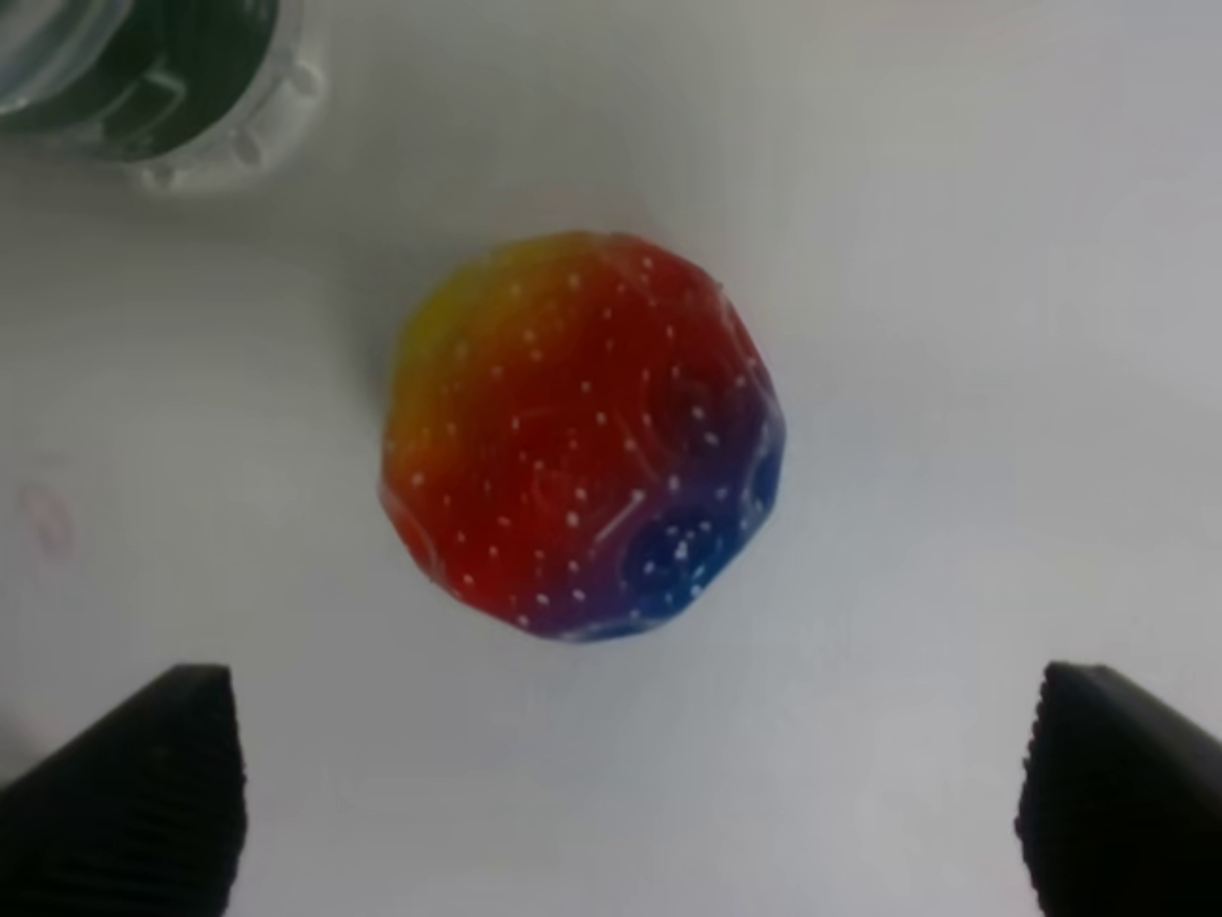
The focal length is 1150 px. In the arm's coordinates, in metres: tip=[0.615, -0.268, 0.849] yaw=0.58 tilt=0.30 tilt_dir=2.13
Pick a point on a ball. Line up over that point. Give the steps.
Ball: at (583, 436)
Where the gripper would land: (634, 634)
Error right in the picture ≈ -0.007 m
Error up in the picture ≈ 0.031 m
Picture right, in the arm's axes = (cos(yaw), sin(yaw)) = (cos(0.58), sin(0.58)) = (0.836, 0.548)
Picture up, in the arm's axes = (-sin(yaw), cos(yaw)) = (-0.548, 0.836)
Move = error right × picture right + error up × picture up = -0.007 × (0.836, 0.548) + 0.031 × (-0.548, 0.836) = (-0.023, 0.022) m
New position = tip + move = (0.615, -0.268) + (-0.023, 0.022) = (0.592, -0.246) m
Length of the move = √((-0.023)² + 0.022²) = 0.032 m
Already lined up (within 0.02 m)? 0.032 ≥ 0.02, so no
